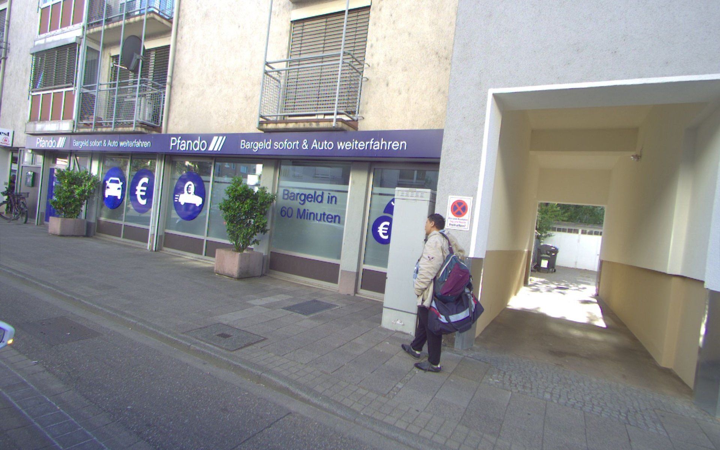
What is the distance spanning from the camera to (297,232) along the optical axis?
25.8 ft

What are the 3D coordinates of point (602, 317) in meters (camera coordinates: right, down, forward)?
(5.24, 1.74, 8.07)

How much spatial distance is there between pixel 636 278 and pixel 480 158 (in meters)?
5.08

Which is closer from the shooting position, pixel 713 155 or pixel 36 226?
pixel 713 155

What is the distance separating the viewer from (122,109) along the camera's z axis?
9.65 m

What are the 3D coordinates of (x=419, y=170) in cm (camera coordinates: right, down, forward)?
(100, -109, 642)

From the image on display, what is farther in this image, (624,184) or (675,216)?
(624,184)

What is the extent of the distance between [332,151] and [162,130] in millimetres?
5551

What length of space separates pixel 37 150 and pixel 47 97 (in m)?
1.75

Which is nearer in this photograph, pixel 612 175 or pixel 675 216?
pixel 675 216

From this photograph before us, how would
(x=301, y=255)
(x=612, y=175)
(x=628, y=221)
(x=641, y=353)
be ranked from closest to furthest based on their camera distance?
(x=641, y=353), (x=301, y=255), (x=628, y=221), (x=612, y=175)

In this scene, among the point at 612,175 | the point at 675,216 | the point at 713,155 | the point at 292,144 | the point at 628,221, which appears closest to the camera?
the point at 713,155

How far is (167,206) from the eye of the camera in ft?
31.5

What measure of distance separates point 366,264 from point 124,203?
7783 millimetres

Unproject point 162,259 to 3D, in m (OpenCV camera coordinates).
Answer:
(-4.66, 0.55, 8.67)

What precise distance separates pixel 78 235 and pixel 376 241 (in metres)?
9.45

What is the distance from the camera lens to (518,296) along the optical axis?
10.1m

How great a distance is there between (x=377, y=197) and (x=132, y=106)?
7244 mm

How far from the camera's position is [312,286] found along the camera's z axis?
732 centimetres

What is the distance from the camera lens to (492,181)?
469 centimetres

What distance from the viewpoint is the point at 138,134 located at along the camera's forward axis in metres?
9.45

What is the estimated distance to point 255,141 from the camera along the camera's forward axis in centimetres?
752

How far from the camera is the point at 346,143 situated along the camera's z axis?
652cm
